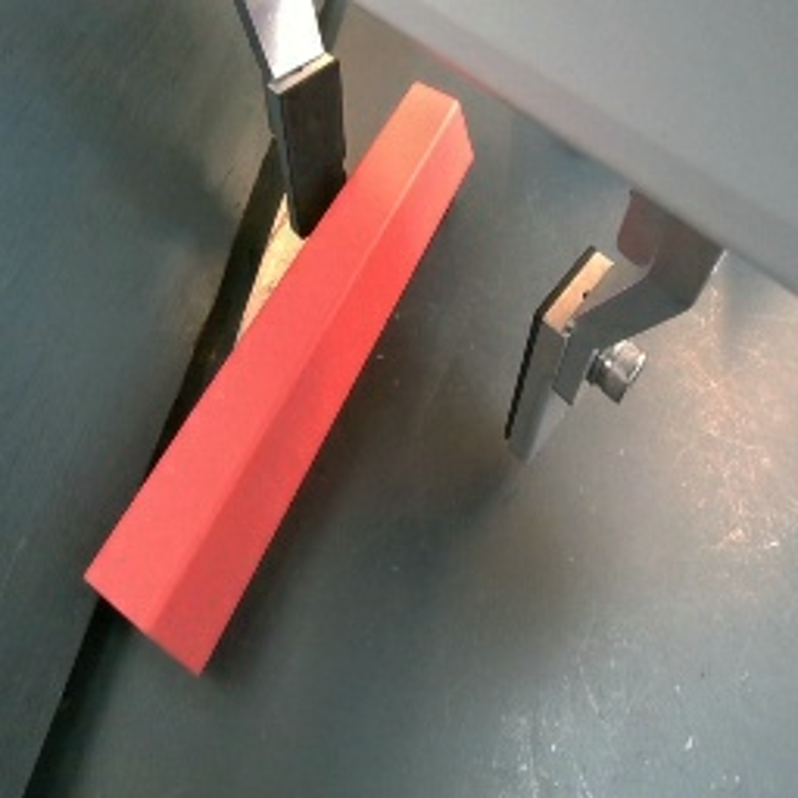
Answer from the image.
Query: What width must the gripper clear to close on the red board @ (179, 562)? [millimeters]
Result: 29 millimeters wide.
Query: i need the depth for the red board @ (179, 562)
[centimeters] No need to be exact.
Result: Approximately 10 centimeters.
